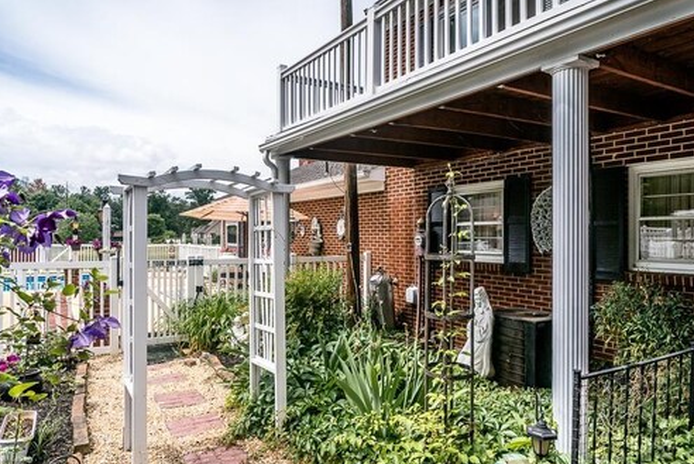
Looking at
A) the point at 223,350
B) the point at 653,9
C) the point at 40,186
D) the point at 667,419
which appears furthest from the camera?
the point at 223,350

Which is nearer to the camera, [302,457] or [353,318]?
[302,457]

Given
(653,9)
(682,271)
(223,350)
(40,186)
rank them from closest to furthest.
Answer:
(40,186) < (653,9) < (682,271) < (223,350)

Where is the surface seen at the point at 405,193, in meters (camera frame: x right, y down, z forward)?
(0.99, -0.64, 8.41)

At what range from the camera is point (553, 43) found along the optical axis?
347 cm

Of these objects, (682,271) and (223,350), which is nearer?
(682,271)

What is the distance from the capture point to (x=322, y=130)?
5910 mm

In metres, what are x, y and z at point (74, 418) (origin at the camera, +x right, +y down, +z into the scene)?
(-2.62, 1.79, 4.58)

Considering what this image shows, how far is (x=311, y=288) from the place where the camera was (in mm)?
6050

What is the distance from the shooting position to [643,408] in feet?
12.7

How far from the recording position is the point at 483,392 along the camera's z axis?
507 centimetres

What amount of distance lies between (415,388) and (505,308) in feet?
9.77

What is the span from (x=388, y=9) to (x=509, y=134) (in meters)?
2.00

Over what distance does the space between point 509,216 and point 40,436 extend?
5.64 m

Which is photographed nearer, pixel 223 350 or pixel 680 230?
pixel 680 230

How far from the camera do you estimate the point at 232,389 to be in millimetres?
5339

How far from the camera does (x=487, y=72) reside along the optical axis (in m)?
3.96

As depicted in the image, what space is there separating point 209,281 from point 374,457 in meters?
5.55

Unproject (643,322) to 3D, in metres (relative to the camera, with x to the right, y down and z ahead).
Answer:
(2.69, 0.82, 4.48)

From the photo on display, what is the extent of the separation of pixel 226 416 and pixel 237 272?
3774 millimetres

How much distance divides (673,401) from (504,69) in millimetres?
2992

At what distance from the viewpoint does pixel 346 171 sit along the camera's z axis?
25.6ft

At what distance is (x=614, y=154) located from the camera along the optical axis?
555 cm
